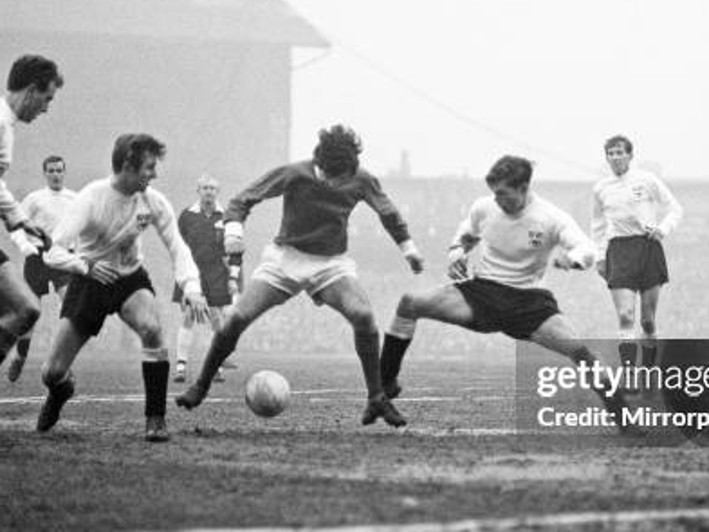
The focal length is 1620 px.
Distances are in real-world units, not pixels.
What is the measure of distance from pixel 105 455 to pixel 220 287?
9234 mm

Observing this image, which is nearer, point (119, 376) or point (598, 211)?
point (598, 211)

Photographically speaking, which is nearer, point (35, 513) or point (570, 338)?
point (35, 513)

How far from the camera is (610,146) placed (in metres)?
13.4

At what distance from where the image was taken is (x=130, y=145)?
31.1 ft

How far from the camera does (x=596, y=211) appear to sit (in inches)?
544

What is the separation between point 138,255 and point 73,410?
290cm

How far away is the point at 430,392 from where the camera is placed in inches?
636

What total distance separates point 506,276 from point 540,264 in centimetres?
26

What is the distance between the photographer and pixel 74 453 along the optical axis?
857 centimetres

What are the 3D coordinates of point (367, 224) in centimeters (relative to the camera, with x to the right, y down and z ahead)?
(41, -135, 5265)

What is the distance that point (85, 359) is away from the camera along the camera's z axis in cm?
2651

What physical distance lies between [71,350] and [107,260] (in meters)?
0.61

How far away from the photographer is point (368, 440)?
9.52 metres

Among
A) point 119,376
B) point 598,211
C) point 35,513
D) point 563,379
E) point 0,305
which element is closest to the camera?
point 35,513

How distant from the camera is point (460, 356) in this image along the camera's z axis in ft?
116

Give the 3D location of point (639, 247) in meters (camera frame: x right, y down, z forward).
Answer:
(2.37, -0.15, 13.37)

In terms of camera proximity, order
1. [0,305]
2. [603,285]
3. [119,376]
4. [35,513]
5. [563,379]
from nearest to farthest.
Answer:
[35,513]
[0,305]
[563,379]
[119,376]
[603,285]

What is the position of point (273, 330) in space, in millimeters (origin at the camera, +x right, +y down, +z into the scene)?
(-1880, 1506, 37659)

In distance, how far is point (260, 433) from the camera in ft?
32.8

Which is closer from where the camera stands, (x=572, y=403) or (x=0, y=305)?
(x=0, y=305)

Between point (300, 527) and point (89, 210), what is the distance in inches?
166

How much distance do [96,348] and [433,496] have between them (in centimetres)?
2624
